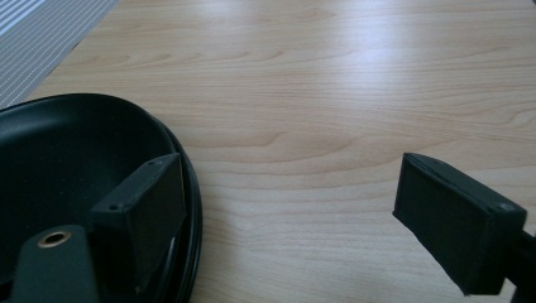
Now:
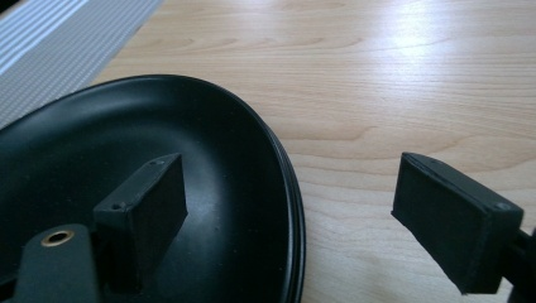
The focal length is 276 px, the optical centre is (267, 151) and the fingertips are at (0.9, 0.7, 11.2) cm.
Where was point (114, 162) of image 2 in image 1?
[34, 180]
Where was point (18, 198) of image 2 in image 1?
out of view
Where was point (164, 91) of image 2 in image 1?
[86, 109]
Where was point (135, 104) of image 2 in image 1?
[58, 122]
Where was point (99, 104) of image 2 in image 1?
[20, 123]
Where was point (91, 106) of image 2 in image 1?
[12, 126]
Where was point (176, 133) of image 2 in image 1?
[95, 148]
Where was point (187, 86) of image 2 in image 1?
[106, 104]
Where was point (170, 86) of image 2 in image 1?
[90, 104]
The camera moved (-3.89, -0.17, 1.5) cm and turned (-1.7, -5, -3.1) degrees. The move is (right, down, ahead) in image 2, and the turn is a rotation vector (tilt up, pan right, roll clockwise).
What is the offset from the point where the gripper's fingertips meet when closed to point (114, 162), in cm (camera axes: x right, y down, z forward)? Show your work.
Same point in image 1: (34, 180)
Lens distortion: small
Without the rotation = (34, 180) rotated by (1.7, 5, 3.1) degrees = (72, 159)
Disparity in x = 72 - 114 = -42 px
Pixels from centre = 72 - 267 = -195 px
Depth = (focal length * move right - pixels from centre * move ahead) / disparity = (276 * (-3.89) - (-195) * 1.5) / (-42) = (-1073.64 - (-292.5)) / (-42) = -781.14 / (-42) = 18.6 cm
Right of the camera ≈ -10.5 cm
Down from the camera ≈ 0.7 cm
Offset = (right, down, depth) - fingertips = (-10.5, 0.7, 18.6) - (0.9, 0.7, 11.2) = (-11.4, 0.0, 7.4) cm
Would the fingertips close on that exact spot? no
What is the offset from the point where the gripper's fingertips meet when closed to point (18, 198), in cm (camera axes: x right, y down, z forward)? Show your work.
Same point in image 1: out of view, so can't triangulate
Depth by eye ≈ 17.3 cm
Right of the camera ≈ -15.8 cm
Down from the camera ≈ 3.0 cm
Offset = (right, down, depth) - fingertips = (-15.8, 3.0, 17.3) - (0.9, 0.7, 11.2) = (-16.7, 2.3, 6.1) cm
Would the fingertips close on that exact spot? no
